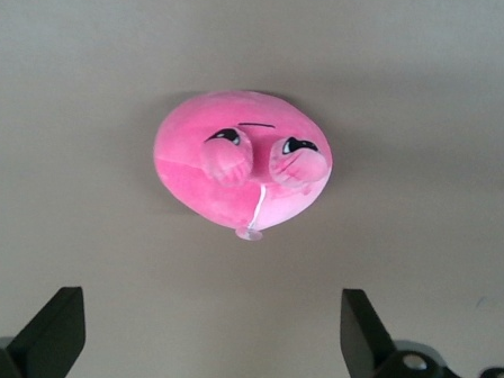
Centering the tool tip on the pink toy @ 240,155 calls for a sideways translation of 0.4 inches to the right.
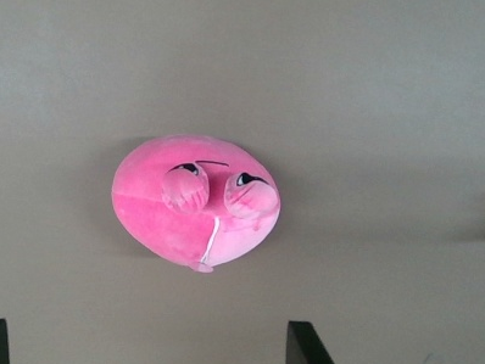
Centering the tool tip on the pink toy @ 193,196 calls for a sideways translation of 1.0 inches to the right.
